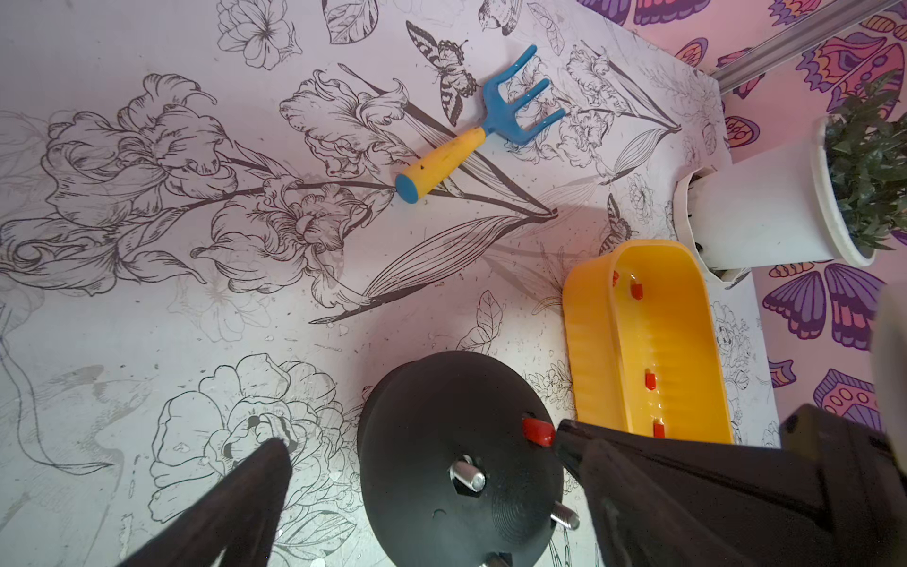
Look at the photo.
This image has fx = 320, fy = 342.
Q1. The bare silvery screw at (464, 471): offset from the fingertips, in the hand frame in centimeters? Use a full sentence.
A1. I can touch the bare silvery screw at (464, 471) with my fingertips by moving 1.2 centimetres to the right, 4.6 centimetres down and 2.7 centimetres forward.

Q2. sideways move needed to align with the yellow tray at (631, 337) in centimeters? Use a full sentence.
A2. Centering the tool tip on the yellow tray at (631, 337) calls for a sideways translation of 23.0 centimetres to the right.

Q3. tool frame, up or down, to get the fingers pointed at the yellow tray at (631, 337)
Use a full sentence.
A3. In the tool frame, pointing straight at the yellow tray at (631, 337) requires the gripper to move down.

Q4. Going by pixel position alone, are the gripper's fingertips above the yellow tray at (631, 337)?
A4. No.

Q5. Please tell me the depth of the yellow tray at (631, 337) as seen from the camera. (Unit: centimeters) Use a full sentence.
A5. The camera sees the yellow tray at (631, 337) at a depth of 37.8 centimetres.

